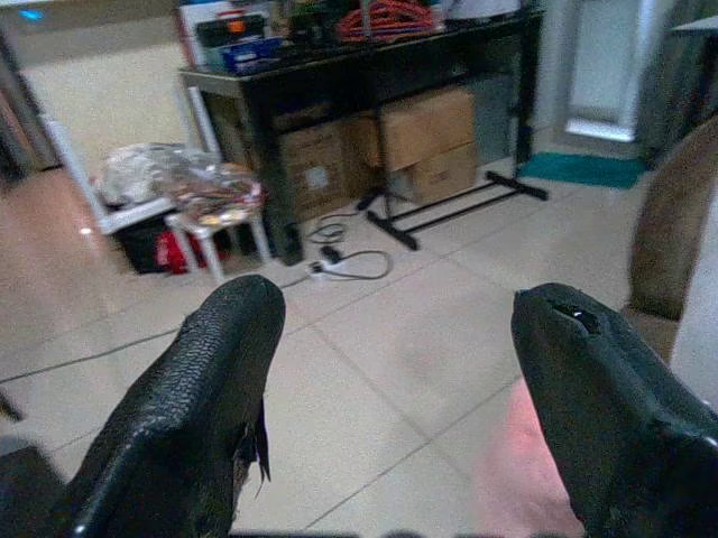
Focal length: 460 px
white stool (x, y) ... <208, 231>
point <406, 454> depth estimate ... 39.7 inches
